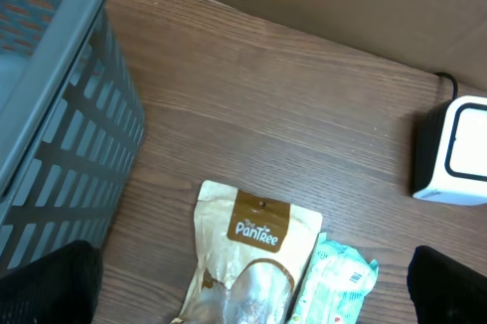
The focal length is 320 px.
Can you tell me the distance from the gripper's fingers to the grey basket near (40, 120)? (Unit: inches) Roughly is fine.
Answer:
5 inches
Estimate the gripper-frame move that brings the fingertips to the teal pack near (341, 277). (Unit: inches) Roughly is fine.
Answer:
4 inches to the right; 9 inches down; 8 inches forward
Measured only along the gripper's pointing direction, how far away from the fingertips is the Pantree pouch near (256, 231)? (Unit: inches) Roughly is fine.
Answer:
9 inches
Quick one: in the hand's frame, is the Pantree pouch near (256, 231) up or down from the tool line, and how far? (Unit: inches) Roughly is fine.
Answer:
7 inches down
